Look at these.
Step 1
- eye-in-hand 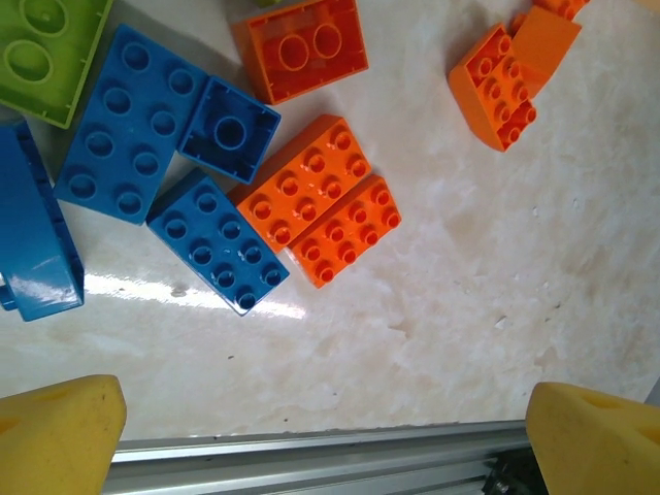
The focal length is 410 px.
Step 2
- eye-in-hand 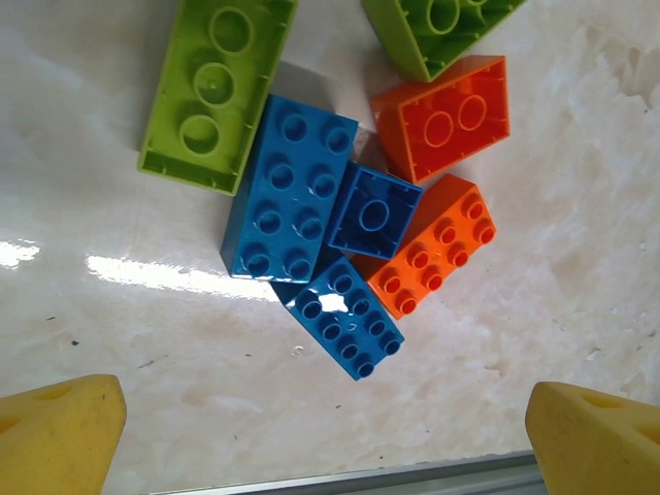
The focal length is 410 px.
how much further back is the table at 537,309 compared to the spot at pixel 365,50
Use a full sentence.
Behind the spot at pixel 365,50, at a greater camera distance, sits the table at 537,309, by 12 cm.
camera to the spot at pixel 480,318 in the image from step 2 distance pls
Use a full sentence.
Measured from the camera, the spot at pixel 480,318 in the image from step 2 is 24 cm away.
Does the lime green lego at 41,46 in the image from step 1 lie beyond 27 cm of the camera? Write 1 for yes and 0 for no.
0
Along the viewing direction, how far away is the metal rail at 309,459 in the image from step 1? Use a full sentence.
Measured from the camera, the metal rail at 309,459 in the image from step 1 is 29 cm away.
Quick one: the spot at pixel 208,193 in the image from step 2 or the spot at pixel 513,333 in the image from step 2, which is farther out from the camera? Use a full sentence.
Comparing the spot at pixel 513,333 in the image from step 2 with the spot at pixel 208,193 in the image from step 2, the object at greater depth is the spot at pixel 513,333 in the image from step 2.
